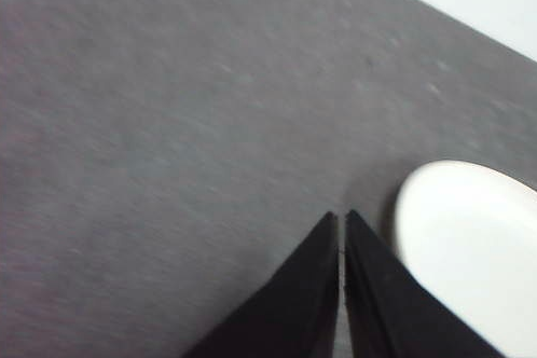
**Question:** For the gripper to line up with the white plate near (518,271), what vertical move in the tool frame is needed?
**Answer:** down 15.2 centimeters

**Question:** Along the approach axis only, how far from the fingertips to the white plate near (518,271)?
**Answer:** 17.3 centimeters

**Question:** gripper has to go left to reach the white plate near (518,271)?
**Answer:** no

